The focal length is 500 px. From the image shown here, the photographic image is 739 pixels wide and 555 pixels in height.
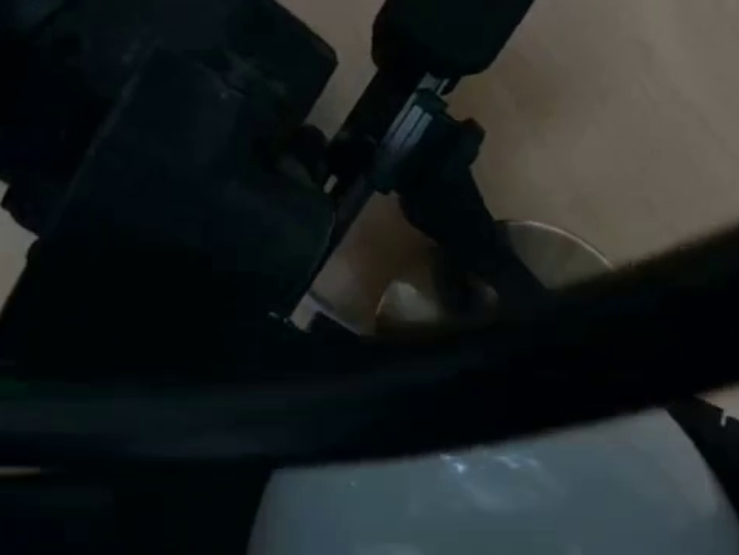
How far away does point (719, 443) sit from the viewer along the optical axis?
0.061 metres

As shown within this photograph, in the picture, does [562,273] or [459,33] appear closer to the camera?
[459,33]

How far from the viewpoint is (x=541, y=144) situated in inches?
6.87

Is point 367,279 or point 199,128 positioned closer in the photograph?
point 199,128

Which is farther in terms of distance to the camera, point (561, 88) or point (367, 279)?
point (367, 279)

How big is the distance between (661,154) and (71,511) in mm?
183

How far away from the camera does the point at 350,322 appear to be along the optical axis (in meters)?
0.206

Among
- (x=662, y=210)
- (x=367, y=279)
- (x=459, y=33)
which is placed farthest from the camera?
(x=367, y=279)

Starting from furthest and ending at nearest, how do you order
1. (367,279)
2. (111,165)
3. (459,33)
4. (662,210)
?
(367,279) > (662,210) > (459,33) > (111,165)

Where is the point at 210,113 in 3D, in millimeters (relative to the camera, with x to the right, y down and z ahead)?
(-20, -20, 64)

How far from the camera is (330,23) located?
0.195 meters

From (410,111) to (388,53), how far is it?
1.5 cm

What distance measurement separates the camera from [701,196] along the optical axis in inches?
6.25

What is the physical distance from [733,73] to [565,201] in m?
0.066

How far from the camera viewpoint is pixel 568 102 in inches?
6.70

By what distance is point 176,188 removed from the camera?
0.214 ft

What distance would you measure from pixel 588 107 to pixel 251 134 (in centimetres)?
14.2

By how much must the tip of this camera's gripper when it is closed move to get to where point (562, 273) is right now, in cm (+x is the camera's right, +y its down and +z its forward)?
(4.9, -2.0, 6.4)

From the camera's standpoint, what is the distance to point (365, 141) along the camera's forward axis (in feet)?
0.424

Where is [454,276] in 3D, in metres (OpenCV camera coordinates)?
(0.032, 0.000, 0.187)

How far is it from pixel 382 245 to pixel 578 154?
0.080 meters

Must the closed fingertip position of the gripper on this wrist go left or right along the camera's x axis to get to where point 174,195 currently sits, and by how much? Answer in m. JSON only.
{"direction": "left", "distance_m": 0.044}

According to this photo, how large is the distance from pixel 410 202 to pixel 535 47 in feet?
0.303

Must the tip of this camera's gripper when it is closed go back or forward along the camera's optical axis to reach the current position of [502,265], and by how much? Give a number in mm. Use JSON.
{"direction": "forward", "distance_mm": 32}

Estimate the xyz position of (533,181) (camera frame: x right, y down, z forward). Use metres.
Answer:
(0.060, -0.035, 0.177)

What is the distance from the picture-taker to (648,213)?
165 millimetres

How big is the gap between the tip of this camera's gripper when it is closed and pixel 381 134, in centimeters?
6.0
